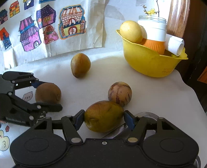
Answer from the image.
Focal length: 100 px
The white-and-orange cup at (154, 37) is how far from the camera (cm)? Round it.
19 cm
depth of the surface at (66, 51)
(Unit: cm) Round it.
28 cm
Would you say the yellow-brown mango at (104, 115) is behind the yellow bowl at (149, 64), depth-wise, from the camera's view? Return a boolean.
false
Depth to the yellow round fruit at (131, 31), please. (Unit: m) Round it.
0.18 m
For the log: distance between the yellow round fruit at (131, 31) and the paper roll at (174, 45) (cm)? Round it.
13 cm
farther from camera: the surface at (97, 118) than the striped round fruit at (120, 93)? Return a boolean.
false
